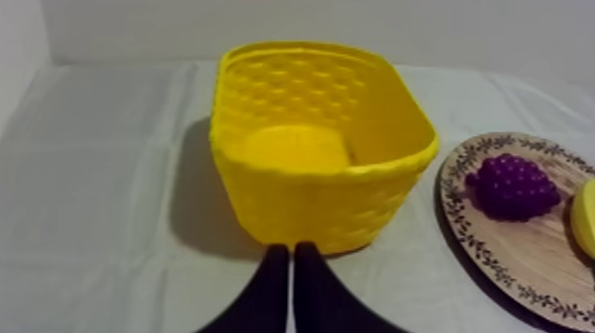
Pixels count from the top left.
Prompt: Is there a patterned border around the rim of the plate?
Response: Yes, there is.

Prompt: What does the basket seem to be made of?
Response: It seems to be made of plastic.

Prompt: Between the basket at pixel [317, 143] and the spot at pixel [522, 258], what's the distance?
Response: 27.6 cm

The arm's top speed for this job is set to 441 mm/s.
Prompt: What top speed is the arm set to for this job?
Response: The arm's top speed is set to 441 mm/s.

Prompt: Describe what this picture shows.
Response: An empty yellow basket stands on a pale cloth beside a round plate holding a purple bunch of toy grapes and part of a yellow object, with dark gripper fingers at the bottom edge.

